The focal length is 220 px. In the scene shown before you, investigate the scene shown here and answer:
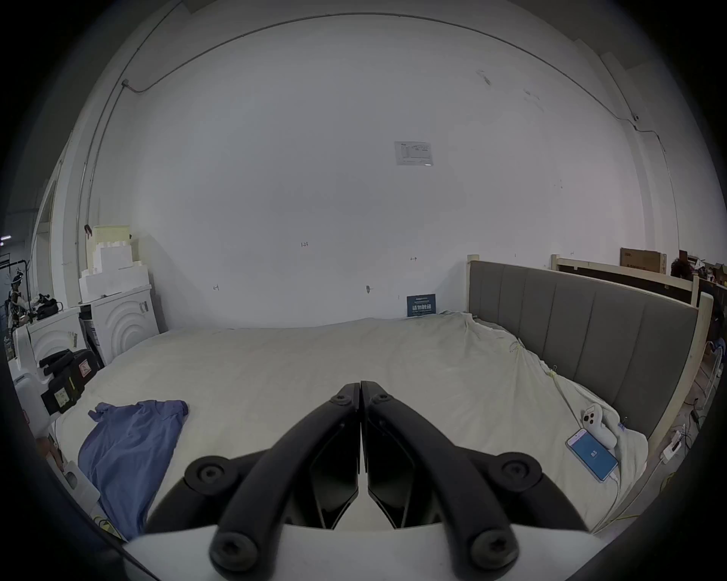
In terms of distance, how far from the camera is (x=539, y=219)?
1.168 m

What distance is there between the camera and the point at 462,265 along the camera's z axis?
1.216 meters

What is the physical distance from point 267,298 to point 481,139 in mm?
1734

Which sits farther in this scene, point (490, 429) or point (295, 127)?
point (295, 127)

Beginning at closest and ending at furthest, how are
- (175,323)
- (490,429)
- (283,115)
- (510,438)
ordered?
(510,438), (490,429), (283,115), (175,323)

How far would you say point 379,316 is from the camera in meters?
1.250

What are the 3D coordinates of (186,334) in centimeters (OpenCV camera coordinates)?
(-110.1, 26.9, 101.7)

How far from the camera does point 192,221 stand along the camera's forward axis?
1.094 meters

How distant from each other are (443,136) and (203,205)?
1.592 metres

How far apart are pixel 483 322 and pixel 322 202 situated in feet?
3.427

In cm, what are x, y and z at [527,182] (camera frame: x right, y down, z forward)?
(117.2, -78.1, 111.7)

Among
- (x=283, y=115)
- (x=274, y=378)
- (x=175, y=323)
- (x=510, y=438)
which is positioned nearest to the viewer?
(x=510, y=438)

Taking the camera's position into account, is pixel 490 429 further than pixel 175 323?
No

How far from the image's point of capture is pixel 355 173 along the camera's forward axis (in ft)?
3.597

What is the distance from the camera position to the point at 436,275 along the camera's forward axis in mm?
1221

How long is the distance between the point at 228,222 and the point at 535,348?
5.398 ft

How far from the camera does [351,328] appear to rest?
1104 millimetres

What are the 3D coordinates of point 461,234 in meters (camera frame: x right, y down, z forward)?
(0.583, -0.339, 1.182)

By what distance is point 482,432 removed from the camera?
358 millimetres

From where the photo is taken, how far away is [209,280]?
1.174 meters

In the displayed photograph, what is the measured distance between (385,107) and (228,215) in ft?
3.872

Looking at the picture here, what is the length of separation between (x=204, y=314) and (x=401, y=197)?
1484 millimetres
